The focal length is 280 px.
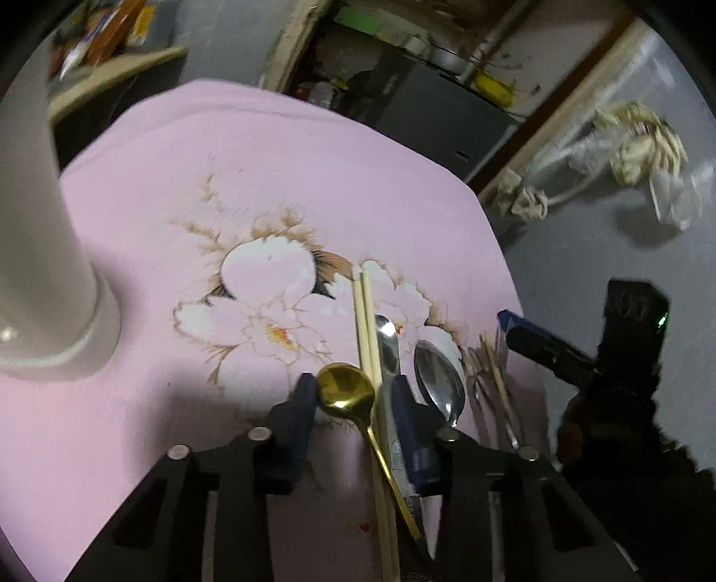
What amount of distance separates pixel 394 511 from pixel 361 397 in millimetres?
61

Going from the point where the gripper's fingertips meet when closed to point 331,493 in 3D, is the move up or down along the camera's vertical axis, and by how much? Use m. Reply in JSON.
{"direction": "down", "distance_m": 0.045}

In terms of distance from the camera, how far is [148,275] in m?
0.113

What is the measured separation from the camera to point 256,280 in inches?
5.47

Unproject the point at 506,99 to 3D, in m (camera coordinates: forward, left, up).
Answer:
(0.768, -0.646, 0.899)

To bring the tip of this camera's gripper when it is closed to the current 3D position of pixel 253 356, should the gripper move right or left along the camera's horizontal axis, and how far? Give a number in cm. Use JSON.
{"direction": "left", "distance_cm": 4.6}

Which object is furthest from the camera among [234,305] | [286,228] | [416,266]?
[416,266]

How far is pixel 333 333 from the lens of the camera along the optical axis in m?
0.145

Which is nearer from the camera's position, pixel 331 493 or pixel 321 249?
pixel 331 493

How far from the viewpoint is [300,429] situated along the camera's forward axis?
0.275 ft

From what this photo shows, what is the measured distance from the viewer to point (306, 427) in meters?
0.087

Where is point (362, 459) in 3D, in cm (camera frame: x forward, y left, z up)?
(11.7, -0.4, -6.9)

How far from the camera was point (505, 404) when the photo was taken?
0.574 ft

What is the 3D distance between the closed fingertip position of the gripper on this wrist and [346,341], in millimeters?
25

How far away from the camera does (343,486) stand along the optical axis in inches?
4.18

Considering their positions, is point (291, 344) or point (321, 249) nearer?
point (291, 344)

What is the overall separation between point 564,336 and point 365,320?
2.210 ft

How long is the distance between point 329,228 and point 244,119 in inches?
5.99

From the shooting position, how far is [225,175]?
0.162 m

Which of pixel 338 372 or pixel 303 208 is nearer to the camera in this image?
pixel 338 372

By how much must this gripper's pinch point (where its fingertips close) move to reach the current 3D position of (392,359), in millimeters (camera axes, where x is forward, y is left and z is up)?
(23, -22, 8)

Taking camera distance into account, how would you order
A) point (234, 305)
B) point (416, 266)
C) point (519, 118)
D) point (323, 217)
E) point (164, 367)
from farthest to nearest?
point (519, 118)
point (416, 266)
point (323, 217)
point (234, 305)
point (164, 367)

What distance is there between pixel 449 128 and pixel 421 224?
91.8 cm

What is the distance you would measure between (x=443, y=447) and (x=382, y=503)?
61mm

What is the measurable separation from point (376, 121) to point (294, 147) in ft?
2.827

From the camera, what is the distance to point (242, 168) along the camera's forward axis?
0.171m

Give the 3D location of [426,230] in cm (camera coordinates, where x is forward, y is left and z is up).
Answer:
(24.4, -6.8, 7.6)
